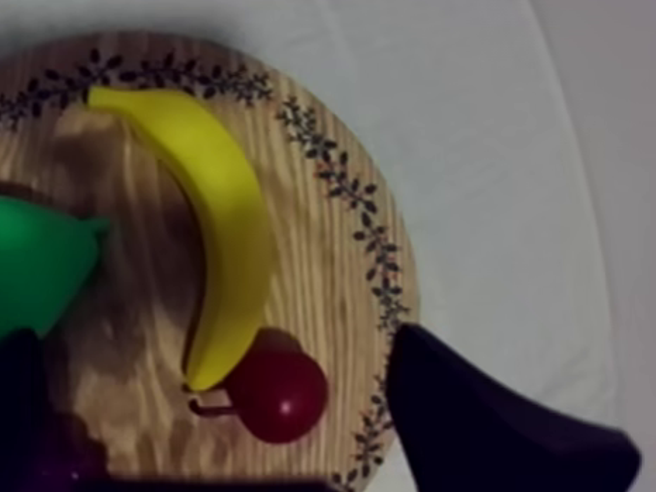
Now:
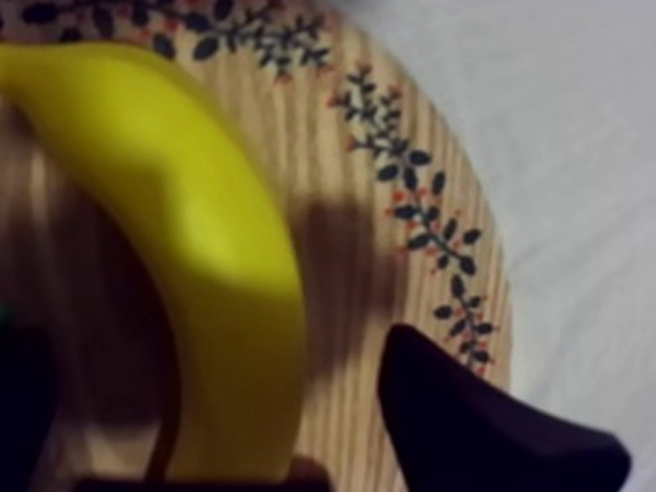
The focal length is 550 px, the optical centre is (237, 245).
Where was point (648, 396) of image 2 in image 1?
[573, 336]
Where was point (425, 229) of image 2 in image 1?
[339, 184]
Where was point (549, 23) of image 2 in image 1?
[418, 62]
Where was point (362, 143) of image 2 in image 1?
[295, 137]
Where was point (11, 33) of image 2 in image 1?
[114, 85]
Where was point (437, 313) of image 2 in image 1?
[355, 236]
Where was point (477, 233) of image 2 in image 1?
[374, 187]
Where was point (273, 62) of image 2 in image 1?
[244, 98]
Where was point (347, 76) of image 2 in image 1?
[283, 103]
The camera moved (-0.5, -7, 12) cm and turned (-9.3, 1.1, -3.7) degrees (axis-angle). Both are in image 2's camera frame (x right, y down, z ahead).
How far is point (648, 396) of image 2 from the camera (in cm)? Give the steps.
Same point in image 1: (573, 336)
Lens distortion: too large to triangulate
Depth ≈ 27.0 cm
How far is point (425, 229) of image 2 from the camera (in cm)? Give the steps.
Same point in image 1: (339, 184)
Lens distortion: too large to triangulate
Depth ≈ 15.8 cm
